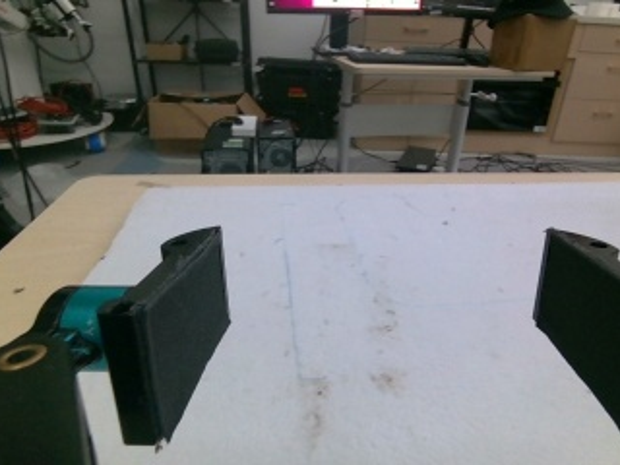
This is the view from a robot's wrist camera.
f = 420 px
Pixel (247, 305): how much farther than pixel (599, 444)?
about 8.5 cm
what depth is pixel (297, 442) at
about 18.1 cm
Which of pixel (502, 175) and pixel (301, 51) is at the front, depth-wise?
pixel (502, 175)
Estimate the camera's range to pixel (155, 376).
about 7.1 cm
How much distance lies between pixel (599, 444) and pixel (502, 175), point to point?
about 39.2 cm
